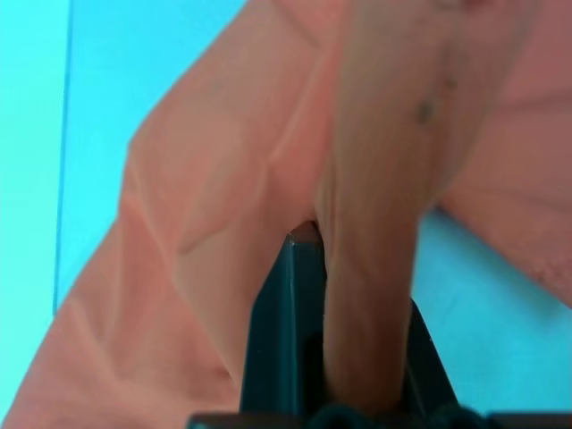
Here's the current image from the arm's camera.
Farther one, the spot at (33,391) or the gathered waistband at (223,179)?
spot at (33,391)
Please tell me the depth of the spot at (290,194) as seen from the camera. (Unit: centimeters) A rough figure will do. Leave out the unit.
10
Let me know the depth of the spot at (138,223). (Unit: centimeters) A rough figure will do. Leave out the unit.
13
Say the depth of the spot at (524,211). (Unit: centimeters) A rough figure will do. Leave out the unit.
12
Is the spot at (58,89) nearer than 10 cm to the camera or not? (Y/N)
N
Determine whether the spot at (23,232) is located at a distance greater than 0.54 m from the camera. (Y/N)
N
